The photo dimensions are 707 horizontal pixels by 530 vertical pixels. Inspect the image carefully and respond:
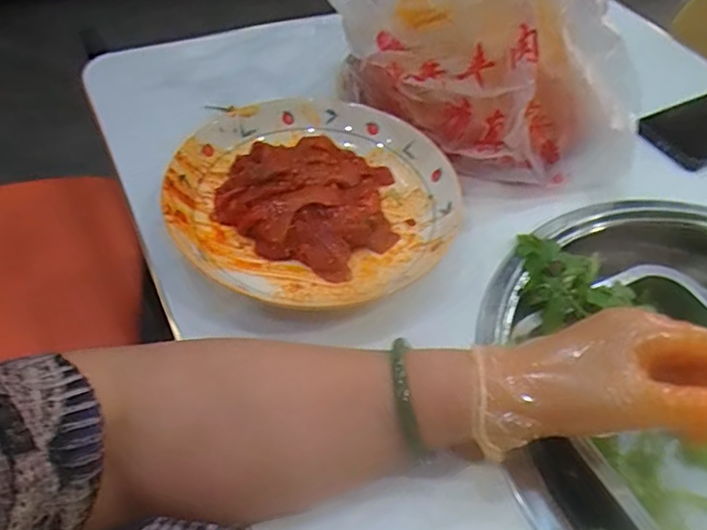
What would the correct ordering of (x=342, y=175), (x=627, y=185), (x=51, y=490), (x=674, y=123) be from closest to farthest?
(x=51, y=490)
(x=342, y=175)
(x=627, y=185)
(x=674, y=123)

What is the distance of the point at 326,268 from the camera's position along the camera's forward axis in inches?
16.78

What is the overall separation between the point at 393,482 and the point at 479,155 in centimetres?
27.2

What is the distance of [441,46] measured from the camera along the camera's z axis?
16.46 inches

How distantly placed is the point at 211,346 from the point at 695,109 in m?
0.581

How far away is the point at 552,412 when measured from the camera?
0.984ft

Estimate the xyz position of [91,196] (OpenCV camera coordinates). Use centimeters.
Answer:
(-35.6, -9.4, 77.0)

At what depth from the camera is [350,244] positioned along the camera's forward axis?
0.437 metres

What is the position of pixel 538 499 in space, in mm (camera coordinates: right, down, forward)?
(114, 144, 348)

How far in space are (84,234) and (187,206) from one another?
392 millimetres

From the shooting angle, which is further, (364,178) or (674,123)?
(674,123)

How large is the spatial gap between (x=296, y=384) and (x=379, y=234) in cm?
17.9

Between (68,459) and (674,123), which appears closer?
(68,459)

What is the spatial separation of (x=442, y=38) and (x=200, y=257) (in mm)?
237

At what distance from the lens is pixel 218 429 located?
0.297 m

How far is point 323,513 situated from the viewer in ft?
1.087

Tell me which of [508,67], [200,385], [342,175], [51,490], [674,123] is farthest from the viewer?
[674,123]

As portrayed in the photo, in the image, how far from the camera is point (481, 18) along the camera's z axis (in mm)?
399

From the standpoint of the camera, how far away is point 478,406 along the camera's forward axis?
0.980 feet

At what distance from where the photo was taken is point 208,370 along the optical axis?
1.029ft

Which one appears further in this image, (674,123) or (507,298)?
(674,123)

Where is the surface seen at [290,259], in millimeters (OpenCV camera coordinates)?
(-48, -5, 433)

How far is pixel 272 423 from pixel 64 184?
26.42 inches
